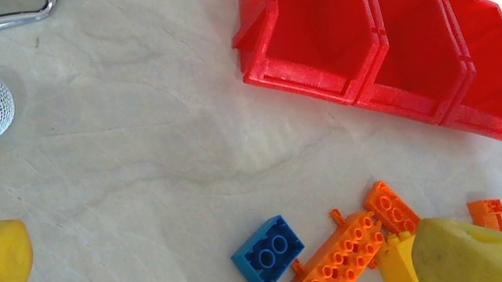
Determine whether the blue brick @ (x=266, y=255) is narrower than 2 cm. no
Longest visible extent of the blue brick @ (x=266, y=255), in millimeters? 51 mm
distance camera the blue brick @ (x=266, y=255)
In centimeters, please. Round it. 29 cm
